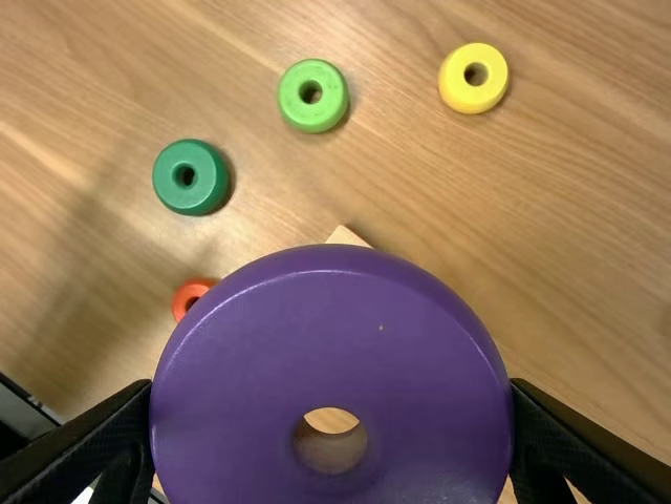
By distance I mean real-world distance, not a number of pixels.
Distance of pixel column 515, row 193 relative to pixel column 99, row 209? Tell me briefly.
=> Best guess: 33.1 cm.
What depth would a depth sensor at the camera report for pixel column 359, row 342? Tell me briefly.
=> 7.7 cm.
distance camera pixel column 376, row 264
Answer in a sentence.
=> I'd say 7.8 cm.
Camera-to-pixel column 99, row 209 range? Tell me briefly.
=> Approximately 33.4 cm.
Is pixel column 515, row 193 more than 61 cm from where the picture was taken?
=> no
